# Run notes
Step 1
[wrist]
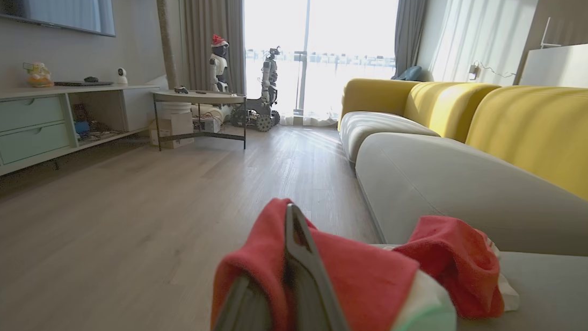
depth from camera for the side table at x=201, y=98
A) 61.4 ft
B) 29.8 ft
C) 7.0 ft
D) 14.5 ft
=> C)
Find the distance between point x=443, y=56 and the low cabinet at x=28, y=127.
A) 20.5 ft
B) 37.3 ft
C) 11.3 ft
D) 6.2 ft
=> C)
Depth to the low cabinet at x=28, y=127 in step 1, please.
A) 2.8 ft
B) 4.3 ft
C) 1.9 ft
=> B)
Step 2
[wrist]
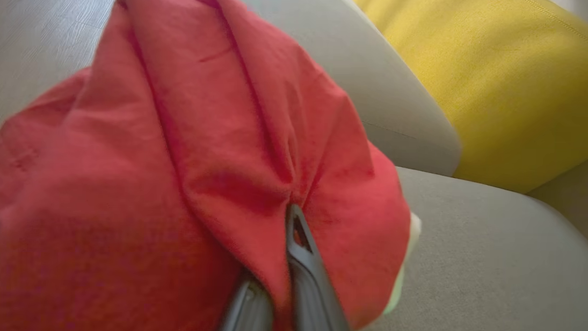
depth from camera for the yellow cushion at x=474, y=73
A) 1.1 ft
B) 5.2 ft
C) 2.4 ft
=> C)
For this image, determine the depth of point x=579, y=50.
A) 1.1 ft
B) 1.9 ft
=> B)
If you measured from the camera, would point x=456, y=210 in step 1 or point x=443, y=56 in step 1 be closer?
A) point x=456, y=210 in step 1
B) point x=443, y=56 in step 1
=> A)
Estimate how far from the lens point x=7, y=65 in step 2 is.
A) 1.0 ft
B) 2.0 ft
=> B)
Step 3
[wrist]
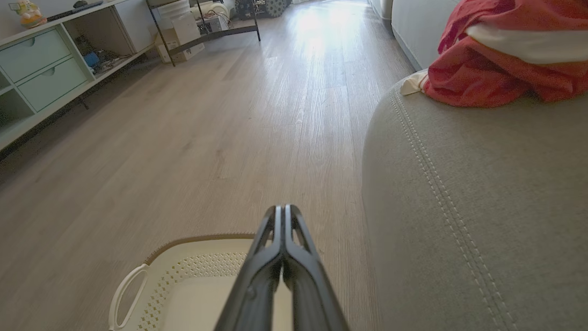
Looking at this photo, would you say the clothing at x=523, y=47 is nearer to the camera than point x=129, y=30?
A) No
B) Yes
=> B)
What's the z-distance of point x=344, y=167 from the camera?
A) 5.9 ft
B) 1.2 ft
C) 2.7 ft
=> C)
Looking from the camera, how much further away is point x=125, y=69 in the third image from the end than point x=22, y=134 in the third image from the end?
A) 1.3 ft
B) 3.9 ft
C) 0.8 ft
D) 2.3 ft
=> B)
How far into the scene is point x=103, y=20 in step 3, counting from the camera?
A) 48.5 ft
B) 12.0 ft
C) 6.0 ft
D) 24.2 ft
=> C)
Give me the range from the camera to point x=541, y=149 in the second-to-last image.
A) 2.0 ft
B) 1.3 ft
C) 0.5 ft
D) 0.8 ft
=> A)
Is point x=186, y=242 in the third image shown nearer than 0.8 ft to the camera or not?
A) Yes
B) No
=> B)
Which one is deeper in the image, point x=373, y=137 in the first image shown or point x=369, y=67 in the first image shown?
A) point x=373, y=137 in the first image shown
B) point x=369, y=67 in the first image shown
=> B)
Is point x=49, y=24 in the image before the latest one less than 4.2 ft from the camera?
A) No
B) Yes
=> B)
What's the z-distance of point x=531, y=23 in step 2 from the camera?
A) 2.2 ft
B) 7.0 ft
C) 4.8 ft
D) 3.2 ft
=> A)
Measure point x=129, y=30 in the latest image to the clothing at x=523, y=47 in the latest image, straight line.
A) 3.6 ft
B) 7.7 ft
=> B)
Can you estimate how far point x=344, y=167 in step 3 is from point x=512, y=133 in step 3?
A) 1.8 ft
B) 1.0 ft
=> A)
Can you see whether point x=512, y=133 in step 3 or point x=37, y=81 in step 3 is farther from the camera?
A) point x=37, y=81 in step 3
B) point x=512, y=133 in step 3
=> A)
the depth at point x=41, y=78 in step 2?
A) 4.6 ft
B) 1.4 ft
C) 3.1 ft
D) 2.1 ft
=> D)
